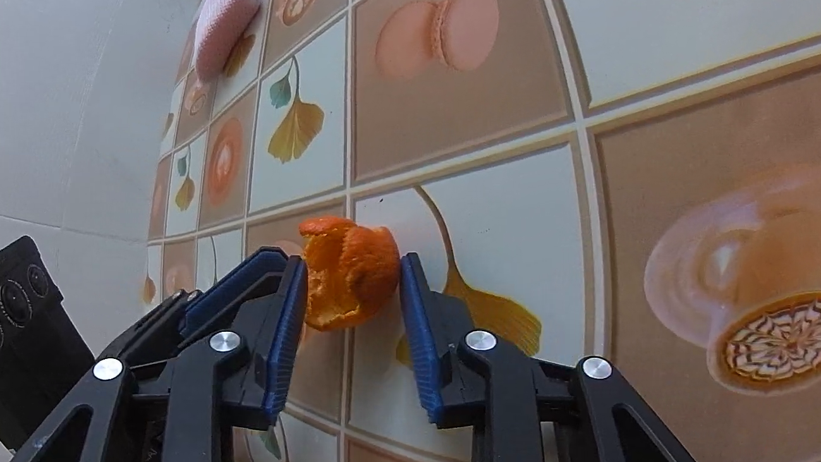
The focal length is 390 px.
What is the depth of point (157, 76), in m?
0.488
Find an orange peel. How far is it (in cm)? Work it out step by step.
Location: (351, 261)
Edge pixels: (347, 218), (354, 325)
Size in pixels = √((354 - 347)² + (325 - 218)²) = 107 px
Physical size ≈ 3.4 cm
Depth = focal length · physical size / size in pixels = 390 · 3.4 / 107 = 12.4 cm
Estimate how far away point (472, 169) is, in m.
0.114
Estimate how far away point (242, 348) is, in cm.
7.4
